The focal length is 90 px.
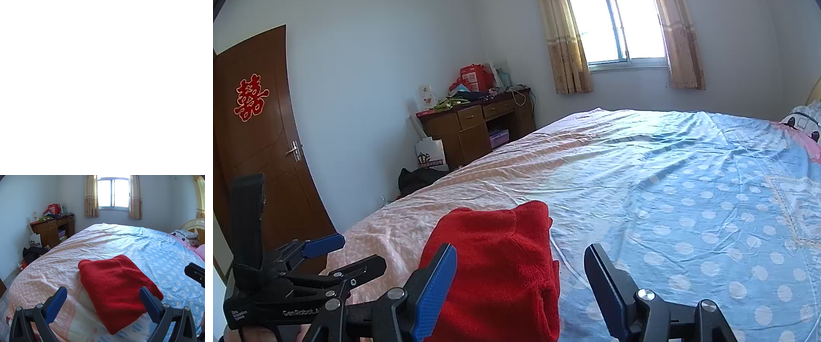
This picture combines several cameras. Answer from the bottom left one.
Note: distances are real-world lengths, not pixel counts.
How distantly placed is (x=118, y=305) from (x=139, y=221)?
7.618 ft

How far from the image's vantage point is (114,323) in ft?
0.461

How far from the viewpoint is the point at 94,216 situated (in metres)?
2.109

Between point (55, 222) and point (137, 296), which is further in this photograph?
point (55, 222)

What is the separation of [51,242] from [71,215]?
40.70 inches

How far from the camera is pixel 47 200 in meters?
1.646

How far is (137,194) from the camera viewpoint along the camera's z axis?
1605mm

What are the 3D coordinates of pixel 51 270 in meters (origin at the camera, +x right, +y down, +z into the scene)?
(-0.218, 0.050, 0.326)

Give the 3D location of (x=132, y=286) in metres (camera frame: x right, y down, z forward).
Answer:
(0.079, 0.073, 0.209)

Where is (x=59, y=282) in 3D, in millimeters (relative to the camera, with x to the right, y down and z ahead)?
(-153, 84, 274)

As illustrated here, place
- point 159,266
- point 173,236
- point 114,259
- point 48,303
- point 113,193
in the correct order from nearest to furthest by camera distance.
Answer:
point 48,303, point 114,259, point 159,266, point 173,236, point 113,193

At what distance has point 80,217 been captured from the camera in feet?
7.398

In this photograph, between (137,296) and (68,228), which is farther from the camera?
(68,228)

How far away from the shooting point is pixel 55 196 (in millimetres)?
1886

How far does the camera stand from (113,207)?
6.670ft

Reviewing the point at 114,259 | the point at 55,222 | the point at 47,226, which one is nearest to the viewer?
the point at 114,259

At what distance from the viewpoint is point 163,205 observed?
161.3 cm

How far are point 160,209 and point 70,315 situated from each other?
2.694 m

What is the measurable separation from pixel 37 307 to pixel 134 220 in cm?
241.1

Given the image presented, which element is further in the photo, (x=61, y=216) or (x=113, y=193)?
(x=113, y=193)

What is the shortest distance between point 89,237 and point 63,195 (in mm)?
2445

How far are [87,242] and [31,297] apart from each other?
0.463 meters

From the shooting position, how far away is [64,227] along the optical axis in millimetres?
2066
